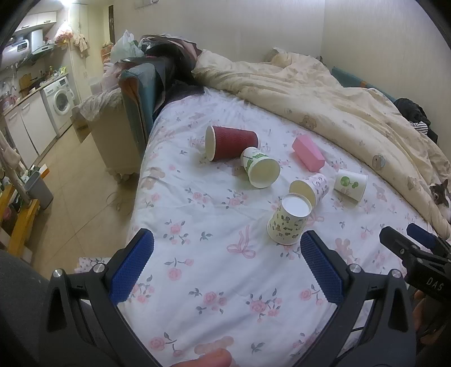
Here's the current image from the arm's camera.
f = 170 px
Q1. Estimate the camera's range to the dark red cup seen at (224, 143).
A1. Around 0.384 m.

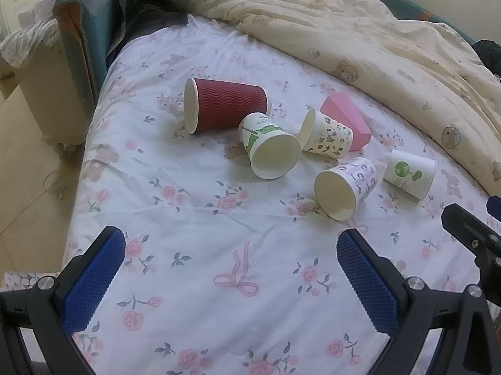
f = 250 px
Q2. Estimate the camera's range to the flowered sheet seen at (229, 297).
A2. Around 0.223 m.

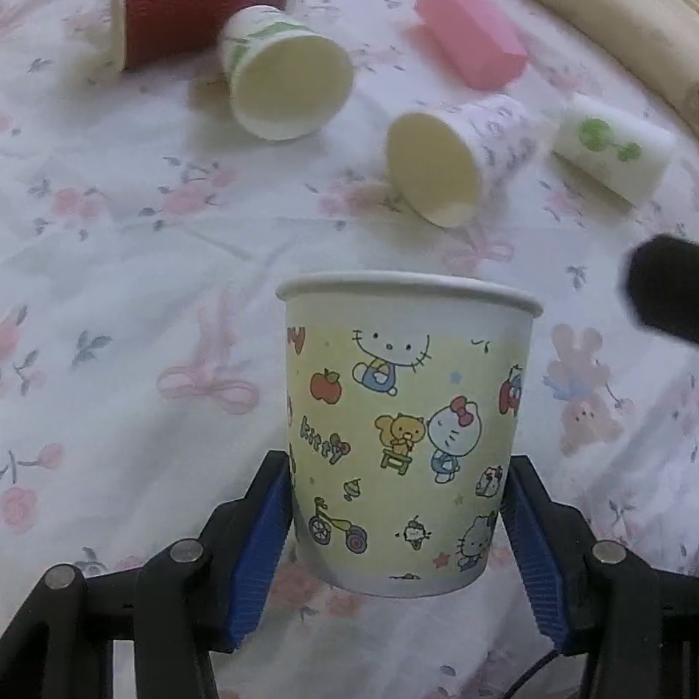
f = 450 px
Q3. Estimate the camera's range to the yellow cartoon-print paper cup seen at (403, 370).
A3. Around 0.091 m.

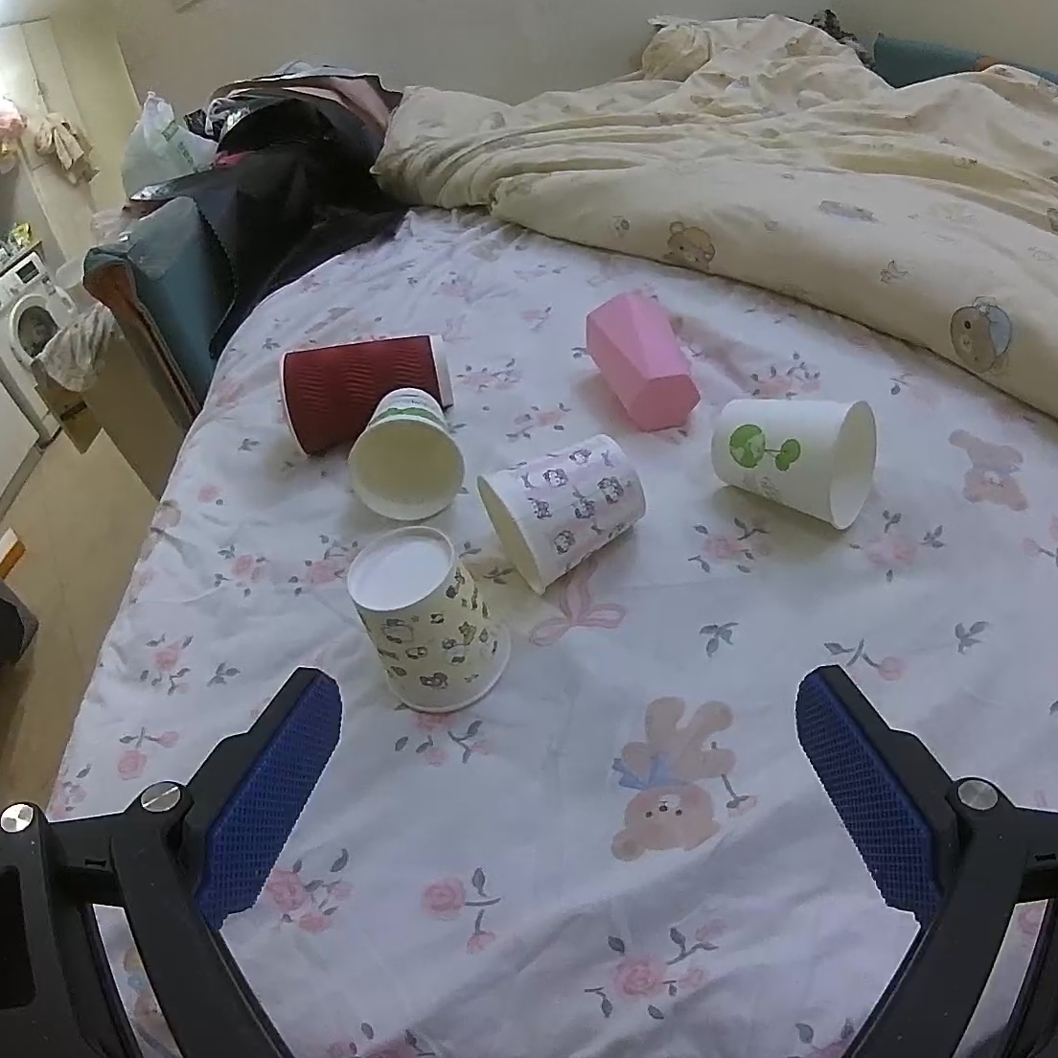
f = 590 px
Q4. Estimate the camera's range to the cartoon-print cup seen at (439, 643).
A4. Around 0.254 m.

